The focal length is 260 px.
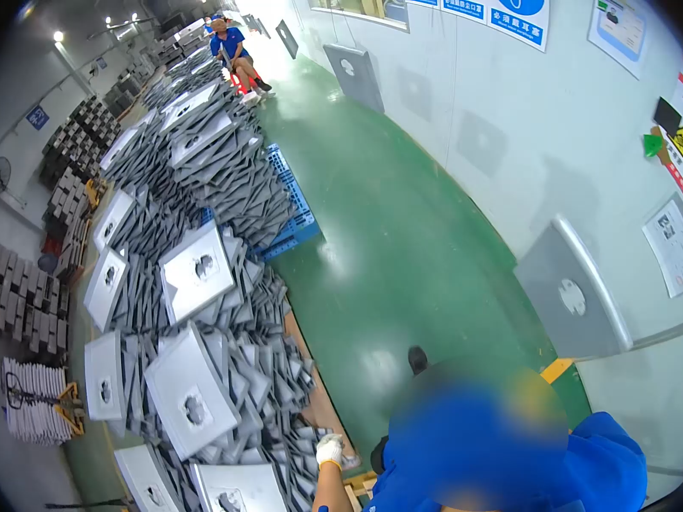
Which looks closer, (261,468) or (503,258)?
(261,468)

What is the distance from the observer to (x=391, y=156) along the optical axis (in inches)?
69.12

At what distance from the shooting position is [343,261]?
5.336 feet

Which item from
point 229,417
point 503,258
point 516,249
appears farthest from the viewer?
point 503,258

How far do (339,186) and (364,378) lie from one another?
4.144 feet

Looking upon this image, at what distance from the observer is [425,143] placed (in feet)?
5.67

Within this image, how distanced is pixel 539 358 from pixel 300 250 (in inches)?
63.37

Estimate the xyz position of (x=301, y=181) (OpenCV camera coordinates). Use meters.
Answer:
(-0.303, -0.566, 1.939)

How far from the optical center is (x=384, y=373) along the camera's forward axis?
3.938 feet

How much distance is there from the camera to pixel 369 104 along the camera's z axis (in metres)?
1.04

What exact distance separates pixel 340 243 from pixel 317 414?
1.02 metres

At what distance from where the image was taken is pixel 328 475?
1.502 feet

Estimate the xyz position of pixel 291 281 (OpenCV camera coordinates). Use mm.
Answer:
(-312, 160, 1626)

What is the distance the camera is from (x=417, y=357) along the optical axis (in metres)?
1.23

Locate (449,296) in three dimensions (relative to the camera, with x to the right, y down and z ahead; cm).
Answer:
(61.2, 22.4, 139.5)

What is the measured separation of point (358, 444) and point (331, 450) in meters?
0.67

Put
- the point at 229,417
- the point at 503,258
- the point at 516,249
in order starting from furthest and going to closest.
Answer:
the point at 503,258 > the point at 516,249 > the point at 229,417

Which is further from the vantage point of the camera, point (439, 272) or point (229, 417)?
point (439, 272)

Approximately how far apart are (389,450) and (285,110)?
8.800 feet

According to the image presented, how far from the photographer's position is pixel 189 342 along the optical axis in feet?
2.18

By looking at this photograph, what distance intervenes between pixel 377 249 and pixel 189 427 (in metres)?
1.34

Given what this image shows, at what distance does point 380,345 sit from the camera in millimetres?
1335
